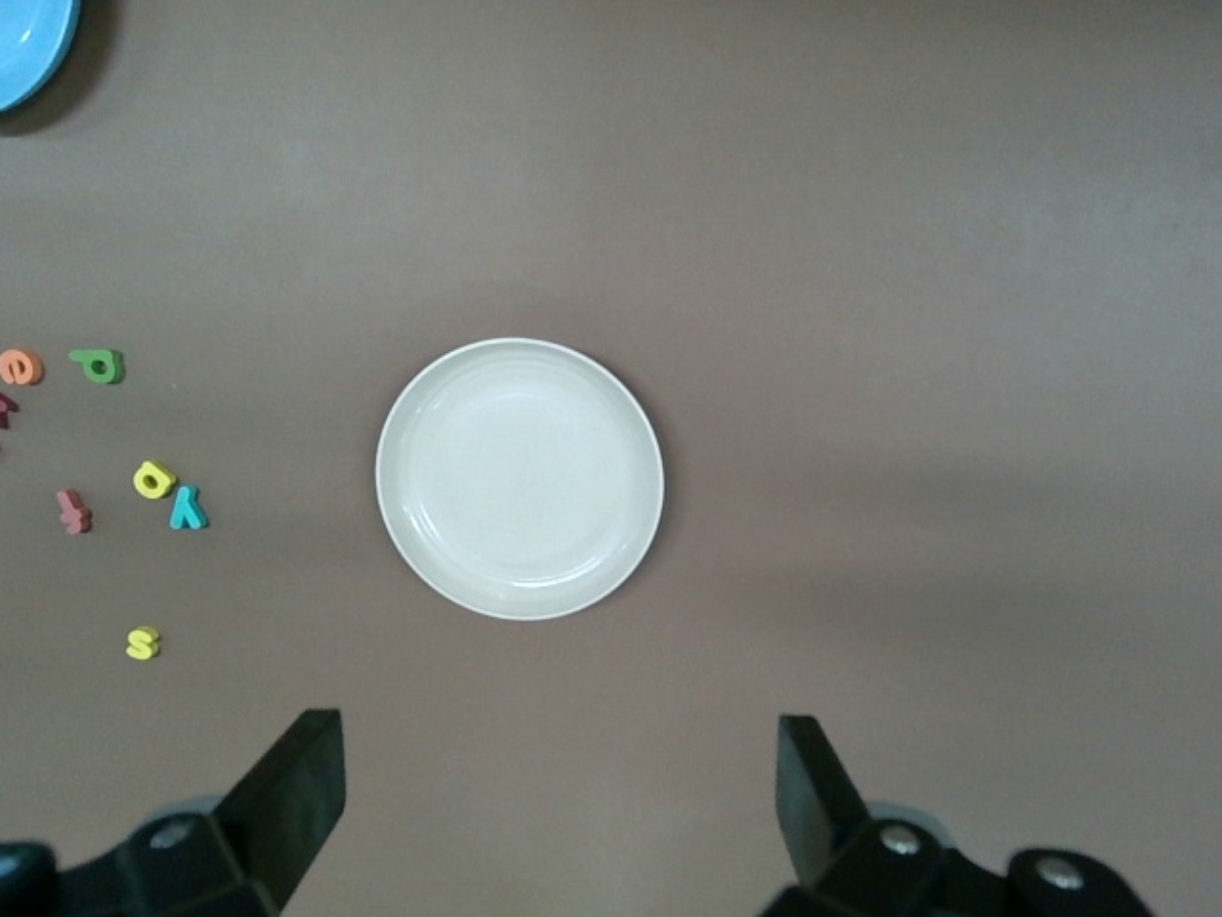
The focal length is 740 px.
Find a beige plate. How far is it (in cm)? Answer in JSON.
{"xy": [520, 480], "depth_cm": 52.6}
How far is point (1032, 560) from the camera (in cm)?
51.8
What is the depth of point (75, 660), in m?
0.589
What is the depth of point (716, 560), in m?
0.534
